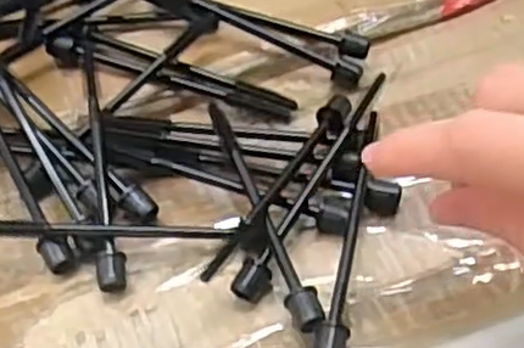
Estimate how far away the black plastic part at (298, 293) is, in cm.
27.3
